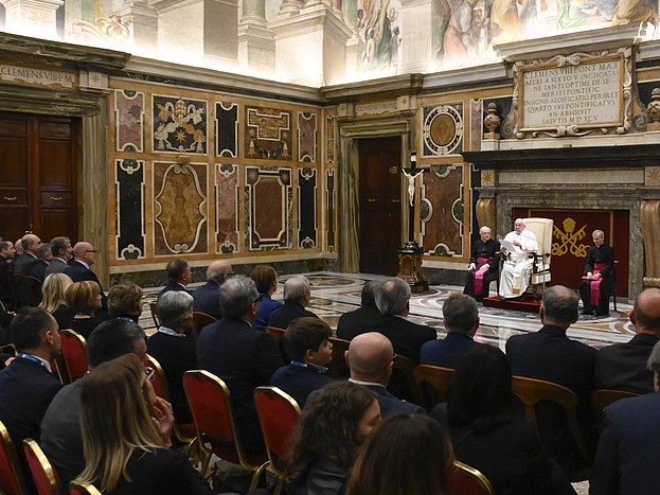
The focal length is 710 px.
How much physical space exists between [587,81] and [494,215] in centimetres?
264

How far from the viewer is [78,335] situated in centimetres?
467

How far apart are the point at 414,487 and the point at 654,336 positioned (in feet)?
7.31

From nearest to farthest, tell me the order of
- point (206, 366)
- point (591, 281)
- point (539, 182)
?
point (206, 366)
point (591, 281)
point (539, 182)

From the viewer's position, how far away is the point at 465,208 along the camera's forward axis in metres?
12.3

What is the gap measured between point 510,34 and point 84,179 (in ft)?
24.2

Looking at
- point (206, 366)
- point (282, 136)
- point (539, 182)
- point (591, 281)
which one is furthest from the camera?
point (282, 136)

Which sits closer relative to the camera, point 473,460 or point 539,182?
point 473,460

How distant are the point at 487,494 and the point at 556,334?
4.54 ft

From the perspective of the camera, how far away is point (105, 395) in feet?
7.36

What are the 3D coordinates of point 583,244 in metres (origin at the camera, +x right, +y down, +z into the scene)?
(3.99, -0.05, 10.76)

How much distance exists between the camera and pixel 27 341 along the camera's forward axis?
11.1 ft

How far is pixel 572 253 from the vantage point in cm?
1092

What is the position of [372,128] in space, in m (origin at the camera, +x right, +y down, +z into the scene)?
(0.84, -2.32, 13.77)

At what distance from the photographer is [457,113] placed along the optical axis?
486 inches

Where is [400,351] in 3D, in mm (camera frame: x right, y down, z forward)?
(407, 588, 3993)

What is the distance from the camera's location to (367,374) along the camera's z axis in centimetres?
275

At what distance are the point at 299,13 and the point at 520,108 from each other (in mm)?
5360

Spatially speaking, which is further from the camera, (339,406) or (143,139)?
(143,139)

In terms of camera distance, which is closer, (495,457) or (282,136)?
(495,457)

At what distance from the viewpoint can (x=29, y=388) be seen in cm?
326

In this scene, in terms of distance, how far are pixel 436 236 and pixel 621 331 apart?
5.18 m

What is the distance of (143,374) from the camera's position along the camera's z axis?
244 cm
